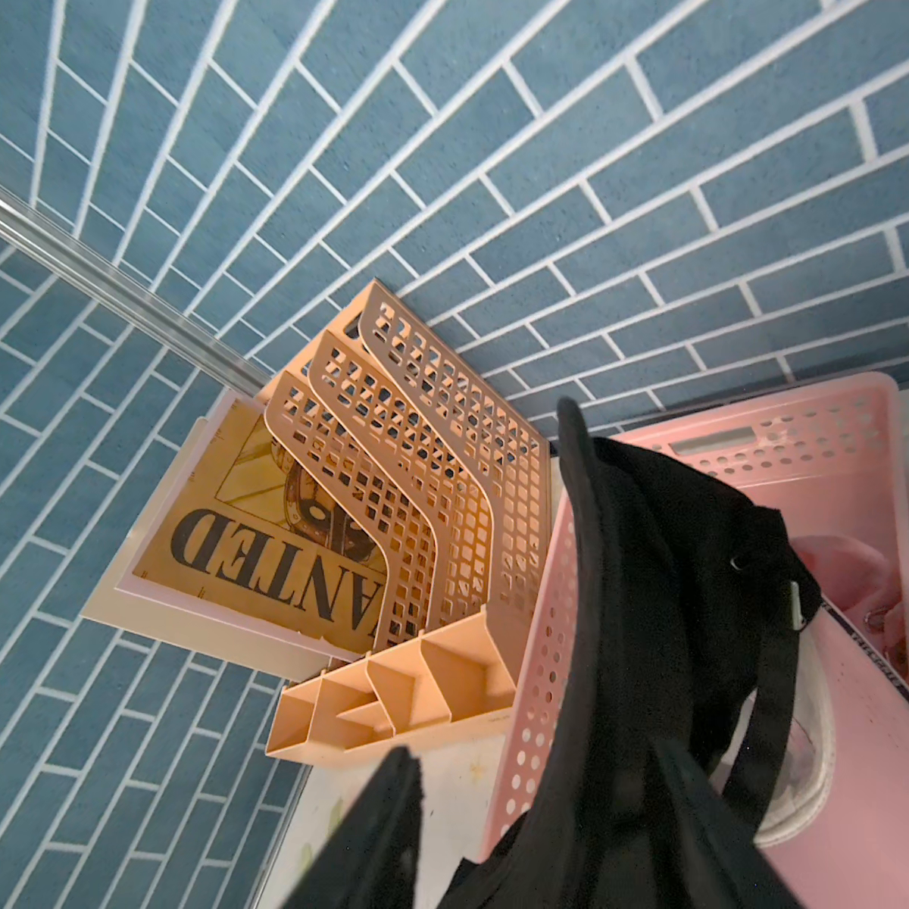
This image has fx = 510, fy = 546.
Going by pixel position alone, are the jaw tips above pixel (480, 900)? yes
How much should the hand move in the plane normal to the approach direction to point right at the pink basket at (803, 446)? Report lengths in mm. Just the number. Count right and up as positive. 217, -74
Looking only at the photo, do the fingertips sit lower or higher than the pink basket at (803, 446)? lower
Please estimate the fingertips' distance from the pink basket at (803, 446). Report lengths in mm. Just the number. 380
